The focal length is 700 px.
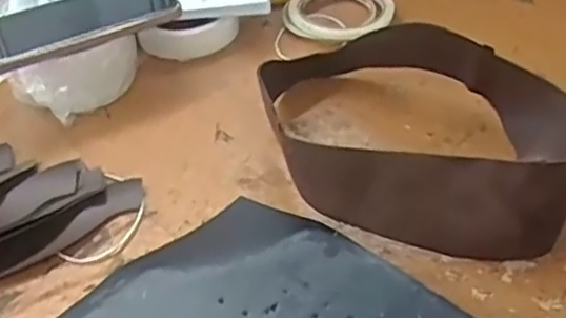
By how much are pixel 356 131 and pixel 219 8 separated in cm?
16.4

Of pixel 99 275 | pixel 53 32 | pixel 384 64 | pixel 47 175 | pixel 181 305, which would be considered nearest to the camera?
pixel 181 305

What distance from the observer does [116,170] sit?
1.662 ft

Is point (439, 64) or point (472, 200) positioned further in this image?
point (439, 64)

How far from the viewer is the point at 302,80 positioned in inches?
22.47

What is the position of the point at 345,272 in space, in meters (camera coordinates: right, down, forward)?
(0.035, 0.064, 0.400)

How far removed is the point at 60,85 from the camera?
0.543m

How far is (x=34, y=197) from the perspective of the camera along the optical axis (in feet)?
1.583

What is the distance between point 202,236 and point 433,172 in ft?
0.489

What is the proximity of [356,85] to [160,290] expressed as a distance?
0.245 meters

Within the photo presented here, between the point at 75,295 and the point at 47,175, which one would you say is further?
the point at 47,175

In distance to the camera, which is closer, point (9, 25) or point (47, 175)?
point (47, 175)

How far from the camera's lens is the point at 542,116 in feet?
1.540

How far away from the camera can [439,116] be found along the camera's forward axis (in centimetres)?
52.2

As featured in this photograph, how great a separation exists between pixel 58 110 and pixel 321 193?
242 mm

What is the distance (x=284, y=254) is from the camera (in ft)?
1.353

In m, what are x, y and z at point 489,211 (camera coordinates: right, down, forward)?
(0.119, 0.030, 0.410)

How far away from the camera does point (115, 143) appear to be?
52.8cm

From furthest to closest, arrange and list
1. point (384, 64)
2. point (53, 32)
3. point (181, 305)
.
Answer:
point (53, 32), point (384, 64), point (181, 305)

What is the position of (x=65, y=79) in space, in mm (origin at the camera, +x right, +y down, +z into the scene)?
(-170, -62, 542)

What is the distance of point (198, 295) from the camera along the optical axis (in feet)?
1.286

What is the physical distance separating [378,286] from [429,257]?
0.170 feet

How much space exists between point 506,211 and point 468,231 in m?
0.025
